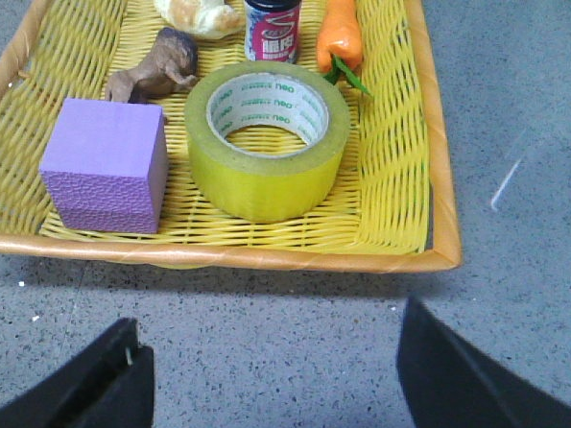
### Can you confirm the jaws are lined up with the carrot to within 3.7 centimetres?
no

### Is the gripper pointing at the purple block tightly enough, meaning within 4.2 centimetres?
no

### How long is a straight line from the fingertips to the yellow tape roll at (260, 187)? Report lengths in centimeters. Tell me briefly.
18.2 centimetres, roughly.

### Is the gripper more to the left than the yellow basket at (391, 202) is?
yes

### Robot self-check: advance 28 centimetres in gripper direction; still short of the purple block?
no

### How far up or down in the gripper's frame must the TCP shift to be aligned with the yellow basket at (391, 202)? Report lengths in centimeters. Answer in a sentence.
It's 2.6 centimetres down in the gripper's frame.

